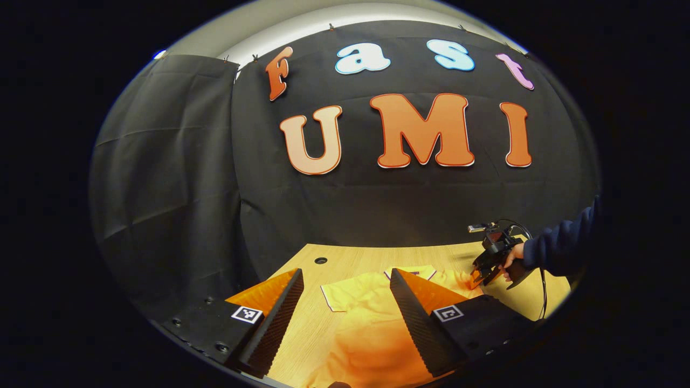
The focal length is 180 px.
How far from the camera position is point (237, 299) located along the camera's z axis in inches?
3.09

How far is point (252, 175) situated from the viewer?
0.801 meters

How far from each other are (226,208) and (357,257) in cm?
71.6

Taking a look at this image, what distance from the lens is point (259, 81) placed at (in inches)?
26.26

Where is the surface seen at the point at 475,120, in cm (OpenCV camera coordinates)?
(49.5, -33.2, 44.6)

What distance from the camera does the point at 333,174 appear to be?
730mm

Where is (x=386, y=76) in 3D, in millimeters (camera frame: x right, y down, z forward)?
(169, -558, 516)

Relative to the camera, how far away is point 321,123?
0.666 metres

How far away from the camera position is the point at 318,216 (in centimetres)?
81.7

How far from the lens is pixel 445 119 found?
500 mm

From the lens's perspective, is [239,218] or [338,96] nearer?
[338,96]

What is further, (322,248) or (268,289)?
(322,248)

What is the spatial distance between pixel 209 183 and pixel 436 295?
947mm

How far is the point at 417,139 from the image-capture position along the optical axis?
1.864ft

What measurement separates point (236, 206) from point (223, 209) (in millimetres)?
84

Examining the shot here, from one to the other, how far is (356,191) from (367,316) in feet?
1.765

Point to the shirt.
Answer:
(372, 328)

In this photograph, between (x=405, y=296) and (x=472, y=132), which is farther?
(x=472, y=132)
